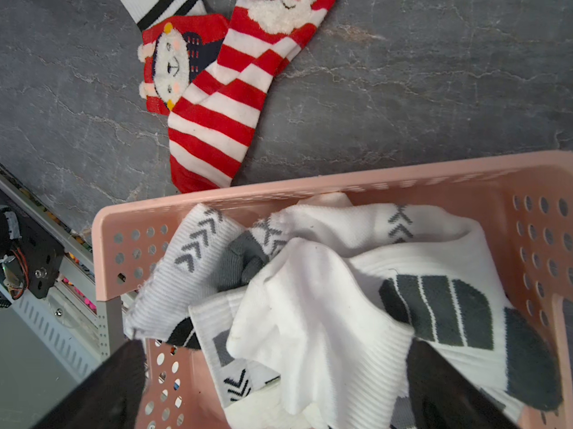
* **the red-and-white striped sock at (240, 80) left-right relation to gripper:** left
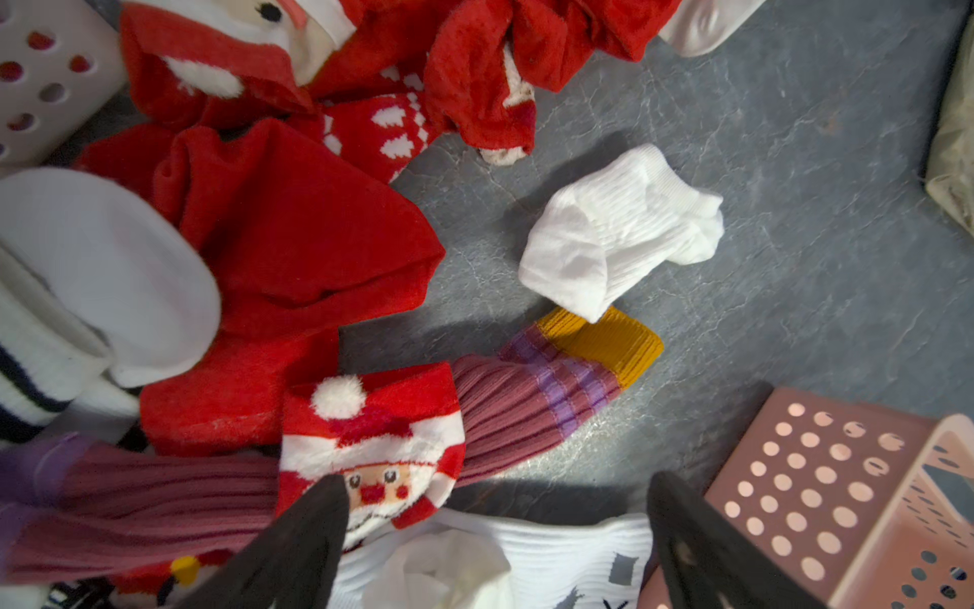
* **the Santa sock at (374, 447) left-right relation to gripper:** left
